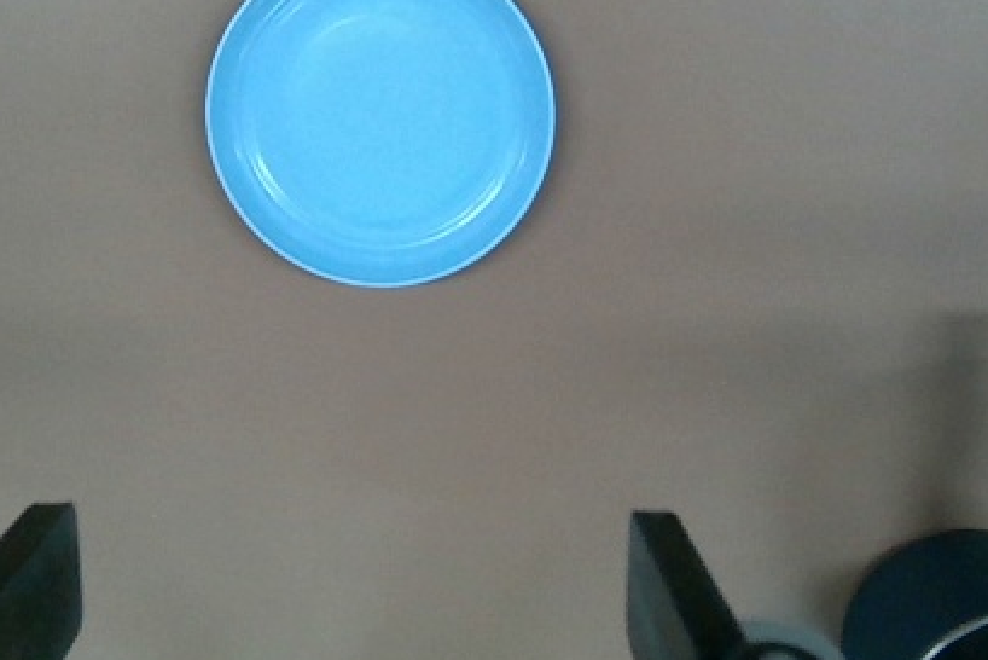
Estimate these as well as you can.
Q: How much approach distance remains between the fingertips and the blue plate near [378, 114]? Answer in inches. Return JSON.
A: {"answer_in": 15.6}
